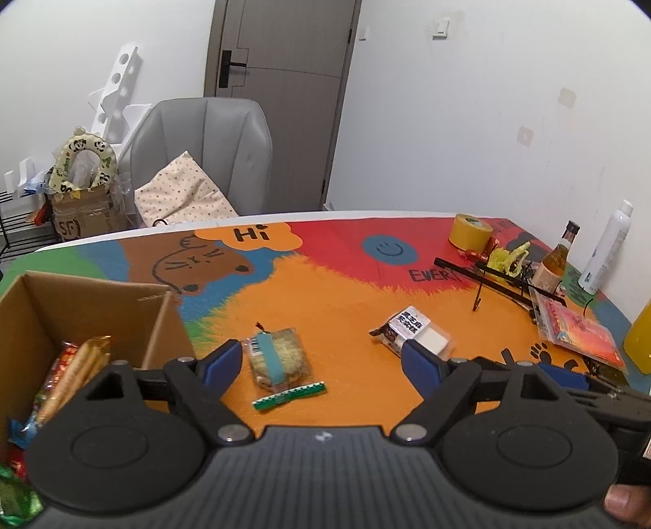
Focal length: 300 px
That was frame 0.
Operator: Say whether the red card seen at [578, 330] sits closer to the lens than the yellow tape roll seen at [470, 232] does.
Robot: Yes
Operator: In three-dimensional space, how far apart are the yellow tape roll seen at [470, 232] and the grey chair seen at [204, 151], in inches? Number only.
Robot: 33.1
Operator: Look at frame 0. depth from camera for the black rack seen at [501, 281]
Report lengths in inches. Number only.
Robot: 17.8
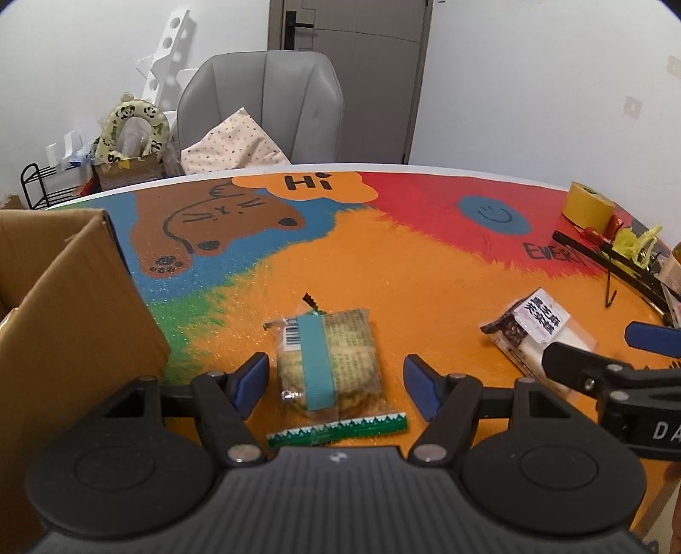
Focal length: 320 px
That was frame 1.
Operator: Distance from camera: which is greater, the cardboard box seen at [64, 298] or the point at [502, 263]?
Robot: point at [502, 263]
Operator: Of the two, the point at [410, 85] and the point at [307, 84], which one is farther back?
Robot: point at [410, 85]
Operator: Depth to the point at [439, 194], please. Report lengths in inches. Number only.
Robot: 13.9
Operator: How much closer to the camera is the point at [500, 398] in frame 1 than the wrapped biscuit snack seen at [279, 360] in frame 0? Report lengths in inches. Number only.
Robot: 6.3
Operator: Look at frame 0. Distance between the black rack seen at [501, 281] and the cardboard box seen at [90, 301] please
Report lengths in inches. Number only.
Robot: 21.8
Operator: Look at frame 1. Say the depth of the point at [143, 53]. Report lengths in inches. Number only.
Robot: 42.8
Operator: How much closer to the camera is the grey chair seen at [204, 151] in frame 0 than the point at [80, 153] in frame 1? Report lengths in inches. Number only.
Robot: 12.1
